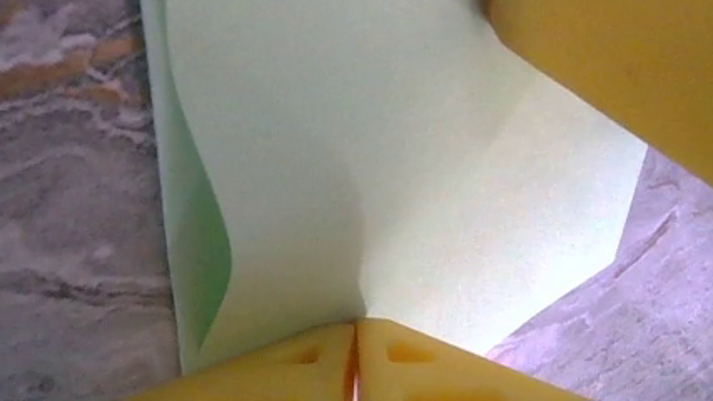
> How far across, left or right, is the paper at <444, 192> from the jaws in millimetres?
right 14
> How far ahead of the fingertips is the paper at <444, 192>, measured along the gripper's pointing direction in millimetres? Number only.
10
> Per the end effector's camera, does it need to go up or down to point at the paper at <444, 192>?
up
